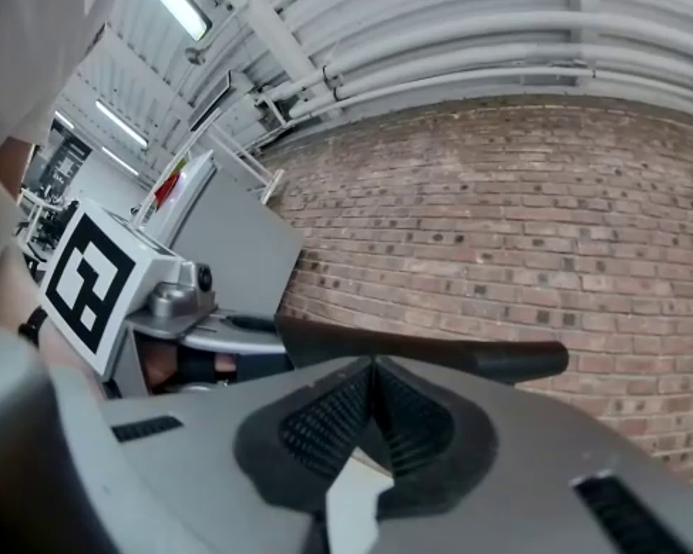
Q: What's the distance to the point at (x=503, y=239) from the camera position?
A: approximately 59.4 cm
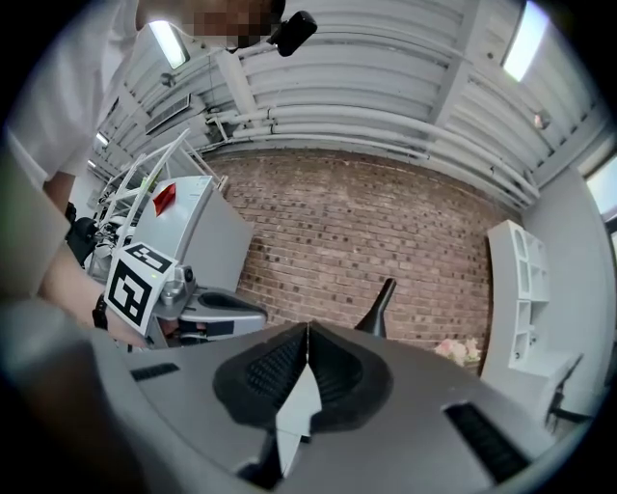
Q: What's the distance to the point at (x=282, y=123) from the camera position?
A: approximately 116.9 cm
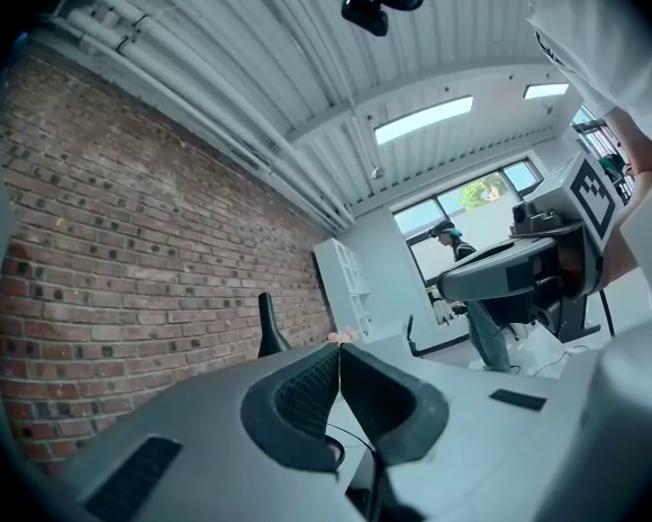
Q: What's the distance to the point at (x=197, y=370) from the camera position?
A: approximately 54.8 cm
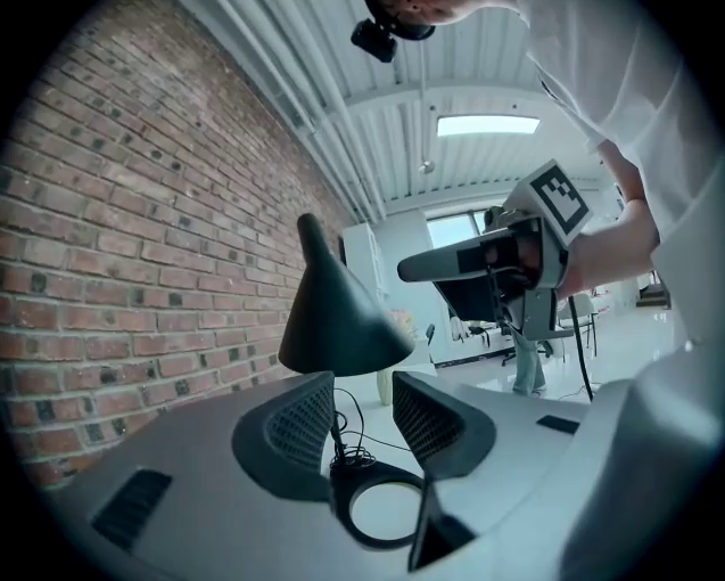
Q: What's the distance to the point at (x=430, y=329) from the camera position?
A: approximately 184.6 cm
